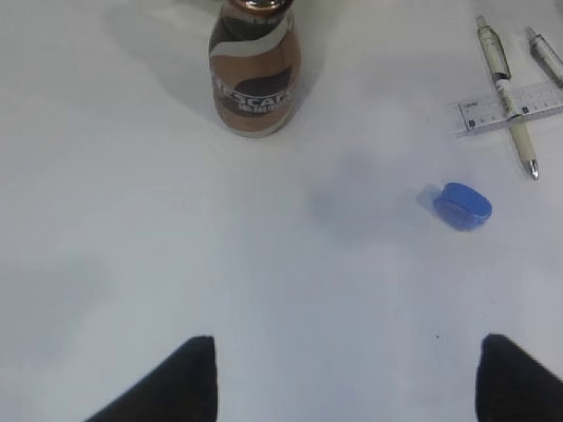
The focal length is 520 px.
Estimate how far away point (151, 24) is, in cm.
40.2
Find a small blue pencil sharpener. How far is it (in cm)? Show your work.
Pixel: (461, 206)
Endpoints: (441, 192), (483, 222)
Size in pixels = sqrt((483 - 441)^2 + (222 - 192)^2) = 52 px
Real size: about 3.7 cm
Distance from the camera = focal length * real size / size in pixels = 520 * 3.7 / 52 = 37.0 cm
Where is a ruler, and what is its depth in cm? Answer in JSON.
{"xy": [541, 100], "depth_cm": 44.1}
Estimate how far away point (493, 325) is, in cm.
39.6
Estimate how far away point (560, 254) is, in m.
0.418
